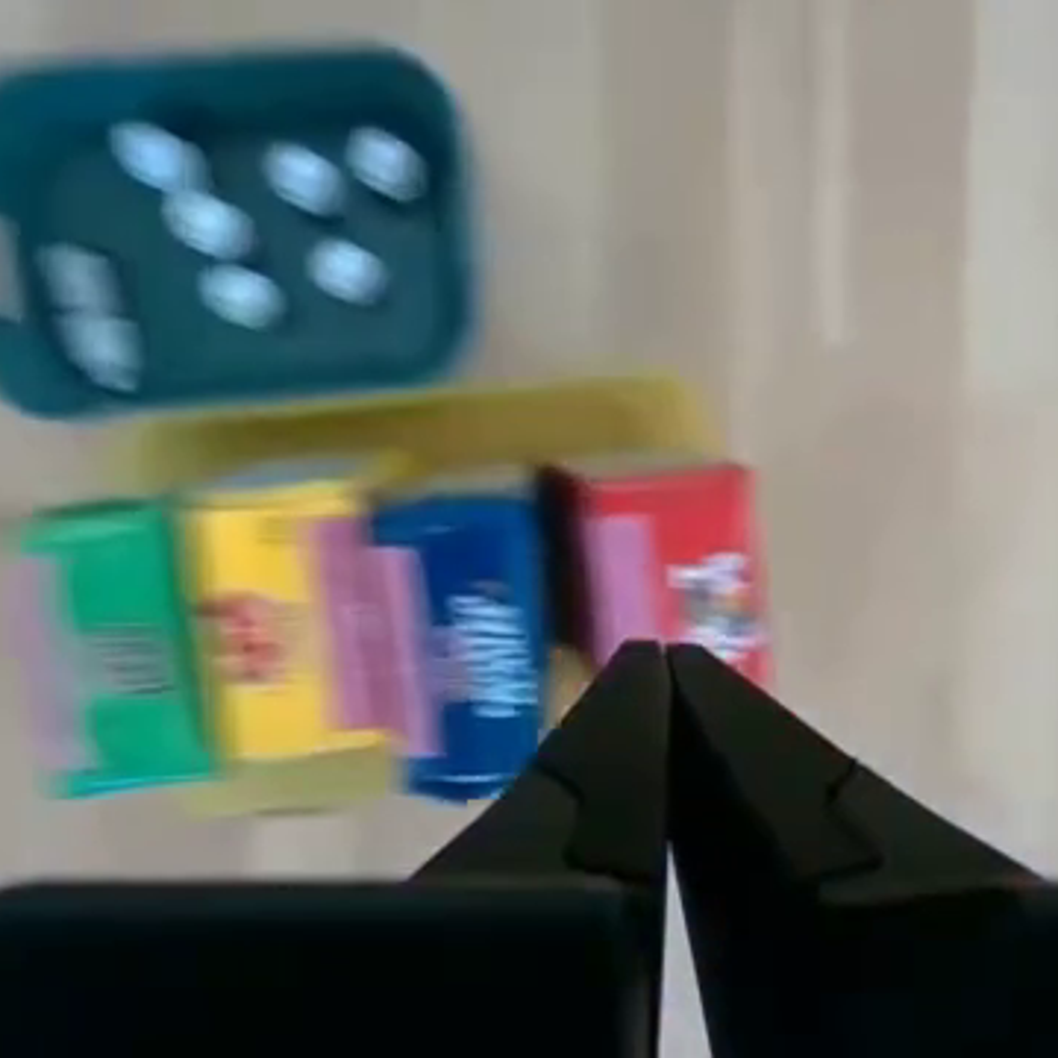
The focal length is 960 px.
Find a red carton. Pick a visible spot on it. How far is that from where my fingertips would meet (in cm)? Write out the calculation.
Where the fingertips would meet: pixel (673, 689), depth ≈ 10.9 cm
Red carton: pixel (659, 574), depth ≈ 24.1 cm
Ahead = object depth - fingertip depth = 24.1 - 10.9 = 13.2 cm
Right of the fingertips ≈ 0.9 cm
Down from the fingertips ≈ -0.6 cm
Distance = √(ahead² + right² + down²) = √(13.2² + 0.9² + (-0.6)²) = 13.2 cm
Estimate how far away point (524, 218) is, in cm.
34.9
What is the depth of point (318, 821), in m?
0.37
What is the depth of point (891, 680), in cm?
38.8
